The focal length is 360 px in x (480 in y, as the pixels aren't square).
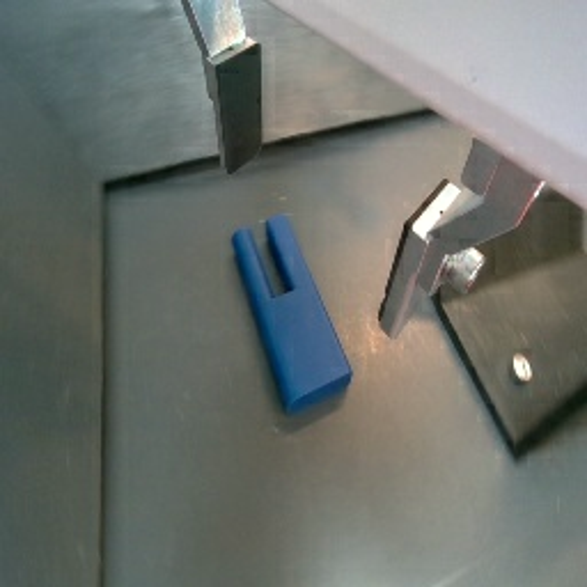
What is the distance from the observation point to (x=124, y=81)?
265 millimetres

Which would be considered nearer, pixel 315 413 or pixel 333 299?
pixel 315 413

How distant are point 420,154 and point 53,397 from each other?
29.5 cm

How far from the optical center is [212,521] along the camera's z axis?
0.567ft

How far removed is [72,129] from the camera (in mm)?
260

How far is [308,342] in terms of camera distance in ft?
0.665

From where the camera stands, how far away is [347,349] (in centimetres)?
21.9

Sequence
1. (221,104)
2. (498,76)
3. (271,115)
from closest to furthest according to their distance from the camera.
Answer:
(498,76)
(221,104)
(271,115)

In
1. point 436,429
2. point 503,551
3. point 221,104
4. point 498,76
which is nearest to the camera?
point 498,76

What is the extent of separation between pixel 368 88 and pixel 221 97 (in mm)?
206

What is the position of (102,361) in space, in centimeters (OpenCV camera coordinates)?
(-10.4, 2.8, 20.2)

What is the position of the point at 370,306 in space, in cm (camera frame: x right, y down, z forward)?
(5.4, 0.5, 23.4)

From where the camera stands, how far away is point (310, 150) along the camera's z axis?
0.307 m

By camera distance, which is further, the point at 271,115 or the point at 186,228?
the point at 271,115

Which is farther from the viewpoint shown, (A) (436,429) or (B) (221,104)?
(A) (436,429)

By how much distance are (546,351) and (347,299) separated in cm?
12.1

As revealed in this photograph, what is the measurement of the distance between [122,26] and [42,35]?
0.176 ft

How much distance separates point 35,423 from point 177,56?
0.702ft

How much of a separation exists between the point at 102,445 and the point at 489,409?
213 millimetres

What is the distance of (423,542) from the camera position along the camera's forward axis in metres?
0.171

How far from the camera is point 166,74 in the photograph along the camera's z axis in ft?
0.889

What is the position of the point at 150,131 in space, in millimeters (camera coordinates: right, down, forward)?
(-104, -94, 272)

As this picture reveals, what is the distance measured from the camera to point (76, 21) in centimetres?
25.4
